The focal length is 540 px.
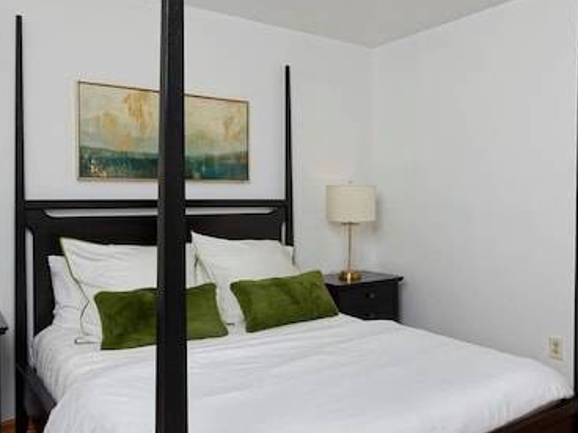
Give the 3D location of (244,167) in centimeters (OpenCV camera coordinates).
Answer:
(-29, -33, 365)

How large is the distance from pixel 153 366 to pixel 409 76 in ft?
9.30

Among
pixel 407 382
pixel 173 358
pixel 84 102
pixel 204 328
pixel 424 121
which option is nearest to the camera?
pixel 173 358

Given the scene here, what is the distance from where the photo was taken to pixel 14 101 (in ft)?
9.59

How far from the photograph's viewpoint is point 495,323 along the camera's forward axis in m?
3.30

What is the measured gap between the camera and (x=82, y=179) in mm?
3128

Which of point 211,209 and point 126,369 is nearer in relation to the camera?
point 126,369

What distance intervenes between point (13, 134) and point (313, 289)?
1.76 m

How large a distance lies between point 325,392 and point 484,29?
263cm

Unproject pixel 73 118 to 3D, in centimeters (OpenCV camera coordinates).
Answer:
(-118, -54, 310)

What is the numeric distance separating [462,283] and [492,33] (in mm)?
1623

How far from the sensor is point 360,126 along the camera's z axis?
4182 mm

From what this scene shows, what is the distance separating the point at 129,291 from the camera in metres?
2.67

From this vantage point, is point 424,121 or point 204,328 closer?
point 204,328

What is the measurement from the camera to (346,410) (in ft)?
5.24

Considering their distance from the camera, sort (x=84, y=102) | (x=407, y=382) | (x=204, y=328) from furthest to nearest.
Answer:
(x=84, y=102)
(x=204, y=328)
(x=407, y=382)

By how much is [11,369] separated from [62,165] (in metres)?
1.09

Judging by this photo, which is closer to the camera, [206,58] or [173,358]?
[173,358]

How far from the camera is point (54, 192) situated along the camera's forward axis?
307 cm

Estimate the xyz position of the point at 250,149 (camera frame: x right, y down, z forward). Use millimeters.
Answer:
(-250, -452, 3682)

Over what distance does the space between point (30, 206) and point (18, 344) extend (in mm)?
704

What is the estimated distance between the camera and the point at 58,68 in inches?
120

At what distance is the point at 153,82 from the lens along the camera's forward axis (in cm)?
328
